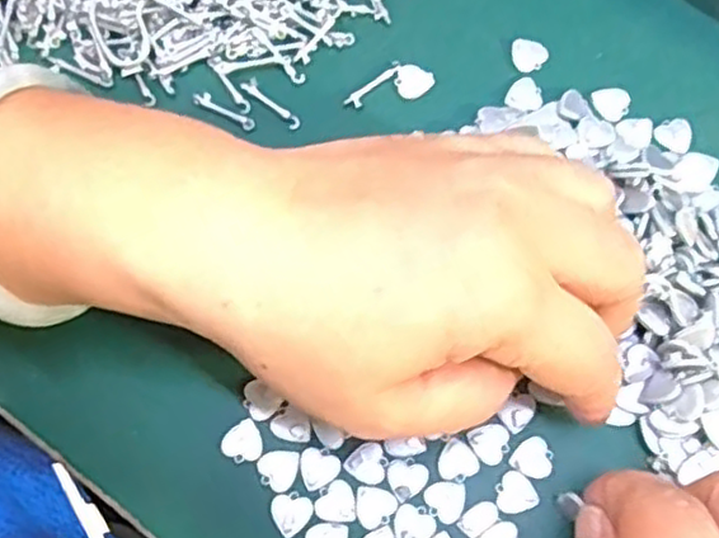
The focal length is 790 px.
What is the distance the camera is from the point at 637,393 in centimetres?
23.9

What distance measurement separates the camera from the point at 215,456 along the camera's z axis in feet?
0.786

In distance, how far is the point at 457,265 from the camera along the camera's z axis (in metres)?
0.174

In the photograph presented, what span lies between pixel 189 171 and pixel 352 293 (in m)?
0.048

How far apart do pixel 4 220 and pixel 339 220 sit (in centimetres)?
7.8

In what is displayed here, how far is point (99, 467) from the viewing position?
241mm

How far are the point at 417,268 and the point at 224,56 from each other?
0.451ft

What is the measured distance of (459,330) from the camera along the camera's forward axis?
0.176 metres

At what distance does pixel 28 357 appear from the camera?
251 millimetres

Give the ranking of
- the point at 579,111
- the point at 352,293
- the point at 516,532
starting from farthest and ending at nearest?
the point at 579,111 → the point at 516,532 → the point at 352,293

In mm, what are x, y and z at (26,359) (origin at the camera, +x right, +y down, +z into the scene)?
(-105, 29, 251)

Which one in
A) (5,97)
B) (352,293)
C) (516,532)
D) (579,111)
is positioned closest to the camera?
(352,293)

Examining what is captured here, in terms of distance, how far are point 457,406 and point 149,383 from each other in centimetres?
10.2

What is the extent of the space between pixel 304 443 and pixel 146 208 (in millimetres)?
93

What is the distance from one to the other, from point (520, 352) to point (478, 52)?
0.133 metres

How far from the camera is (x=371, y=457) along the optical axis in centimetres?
23.7

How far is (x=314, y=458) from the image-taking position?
0.237m

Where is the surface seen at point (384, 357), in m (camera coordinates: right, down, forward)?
(0.006, 0.020, 0.178)

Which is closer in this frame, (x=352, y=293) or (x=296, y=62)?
(x=352, y=293)

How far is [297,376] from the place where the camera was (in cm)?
18.6

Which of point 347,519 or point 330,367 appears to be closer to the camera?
point 330,367

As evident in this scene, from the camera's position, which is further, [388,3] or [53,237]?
[388,3]

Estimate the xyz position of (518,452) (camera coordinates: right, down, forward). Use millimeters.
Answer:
(48, 55, 236)
